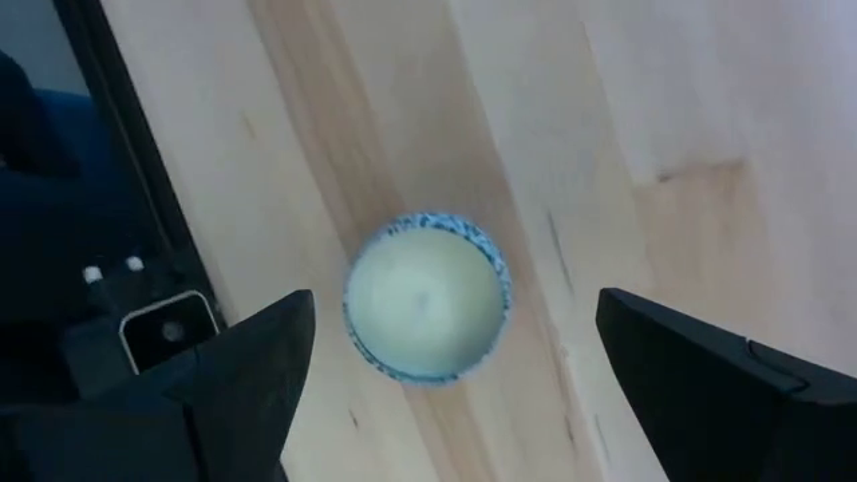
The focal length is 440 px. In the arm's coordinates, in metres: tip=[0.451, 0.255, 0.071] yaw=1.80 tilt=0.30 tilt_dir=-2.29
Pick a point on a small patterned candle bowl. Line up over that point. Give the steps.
Small patterned candle bowl: pixel (427, 297)
Going straight down, the gripper lands at: (480, 279)
Error right in the image: about -0.018 m
Error up in the image: about -0.007 m
Image right, in the arm's axes = (cos(yaw), sin(yaw)) = (cos(1.80), sin(1.80)) = (-0.227, 0.974)
Image up, in the arm's axes = (-sin(yaw), cos(yaw)) = (-0.974, -0.227)
Move = error right * image right + error up * image up = -0.018 * (-0.227, 0.974) + (-0.007) * (-0.974, -0.227) = (0.011, -0.016) m
Goal = tip + move = (0.451, 0.255) + (0.011, -0.016) = (0.462, 0.239) m
Distance to move = sqrt(0.011^2 + (-0.016)^2) = 0.019 m
Lined up before moving (within 0.02 m)? 0.019 < 0.02, so yes
